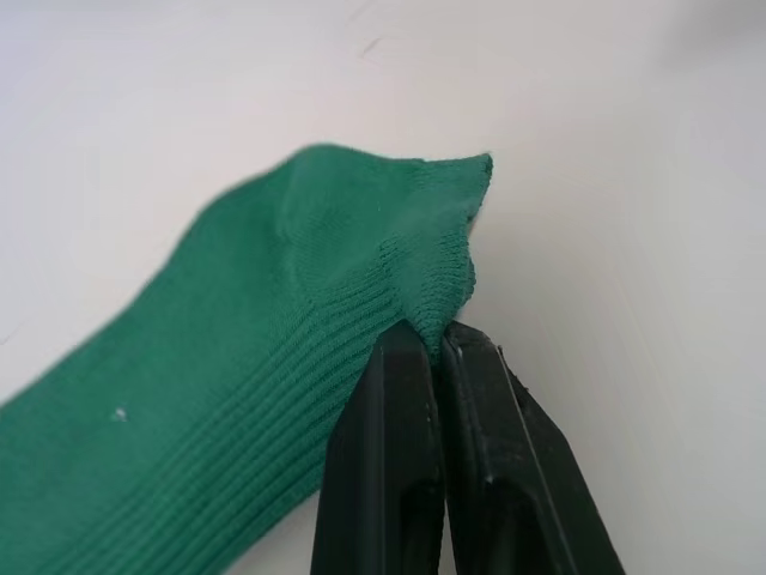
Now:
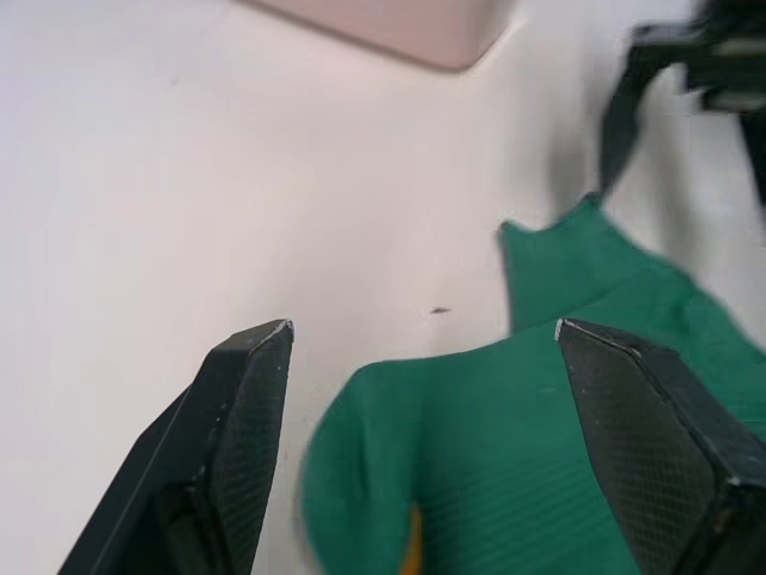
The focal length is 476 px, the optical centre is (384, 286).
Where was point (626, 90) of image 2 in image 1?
out of view
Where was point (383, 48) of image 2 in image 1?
out of view
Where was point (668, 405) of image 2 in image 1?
on the gripper
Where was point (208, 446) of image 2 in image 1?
on the gripper
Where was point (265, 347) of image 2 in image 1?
on the gripper
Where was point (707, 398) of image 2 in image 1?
on the gripper
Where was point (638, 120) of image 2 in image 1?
out of view
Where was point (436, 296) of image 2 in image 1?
out of view
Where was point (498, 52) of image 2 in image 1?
out of view
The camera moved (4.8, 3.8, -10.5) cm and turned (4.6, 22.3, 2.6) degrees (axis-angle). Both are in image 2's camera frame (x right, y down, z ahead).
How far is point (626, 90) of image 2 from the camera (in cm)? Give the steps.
Same point in image 1: out of view, so can't triangulate
Depth: about 22.6 cm
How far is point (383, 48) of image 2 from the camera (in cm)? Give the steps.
Same point in image 1: out of view, so can't triangulate
Depth: about 32.9 cm
